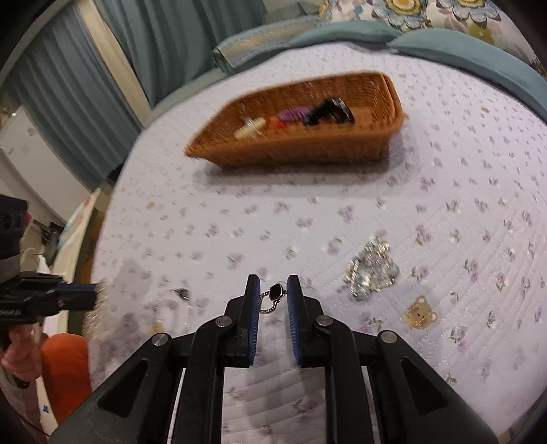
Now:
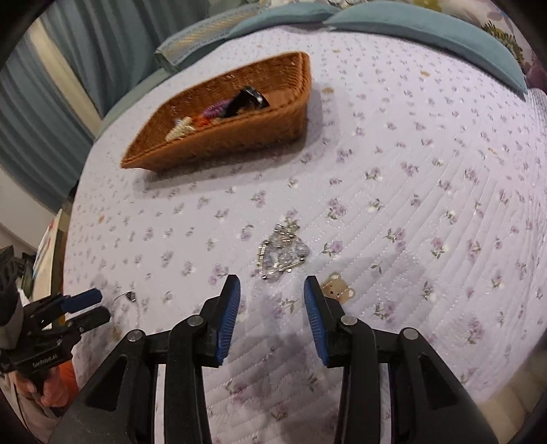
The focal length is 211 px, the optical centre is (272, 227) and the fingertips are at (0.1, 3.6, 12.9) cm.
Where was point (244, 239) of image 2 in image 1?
[331, 253]
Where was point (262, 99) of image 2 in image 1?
[349, 114]
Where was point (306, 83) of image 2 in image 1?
[397, 106]
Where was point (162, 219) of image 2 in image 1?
[230, 218]
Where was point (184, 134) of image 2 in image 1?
[258, 134]
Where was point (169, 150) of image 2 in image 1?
[244, 147]
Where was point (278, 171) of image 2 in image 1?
[365, 189]
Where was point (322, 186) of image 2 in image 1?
[409, 211]
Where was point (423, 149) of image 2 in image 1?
[490, 187]
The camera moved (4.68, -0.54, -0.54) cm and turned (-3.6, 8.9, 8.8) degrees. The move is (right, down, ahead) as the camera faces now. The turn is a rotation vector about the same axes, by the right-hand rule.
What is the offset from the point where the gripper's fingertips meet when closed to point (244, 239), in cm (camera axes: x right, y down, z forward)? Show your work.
Match in image 1: (331, 253)
Lens distortion: small
Without the rotation = (331, 253) rotated by (3.6, -8.9, -8.8) degrees = (299, 233)
Disparity in x = 299 - 244 = 55 px
Pixels from centre = 299 - 272 = 27 px
Depth = (focal length * move right - pixels from centre * move ahead) / disparity = (211 * 4.68 - 27 * (-0.54)) / 55 = (987.48 - (-14.58)) / 55 = 1002.06 / 55 = 18.2 cm
Right of the camera = (x - centre x) * depth / focal length = (244 - 272) * 18.2 / 211 = -2.4 cm
Down from the camera = (y - centre y) * depth / focal length = (239 - 227) * 18.2 / 211 = 1.0 cm
From the fingertips = (right, down, depth) - fingertips = (-2.4, 1.0, 18.2) - (0.1, 3.6, 12.9) = (-2.5, -2.6, 5.3) cm
Between the fingers? no
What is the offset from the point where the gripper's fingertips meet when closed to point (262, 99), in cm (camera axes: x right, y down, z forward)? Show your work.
Match in image 1: (349, 114)
Lens distortion: too large to triangulate
Depth: about 21.1 cm
Right of the camera: about -1.2 cm
Down from the camera: about -14.8 cm
From the fingertips = (right, down, depth) - fingertips = (-1.2, -14.8, 21.1) - (0.1, 3.6, 12.9) = (-1.3, -18.4, 8.2) cm
Between the fingers? no
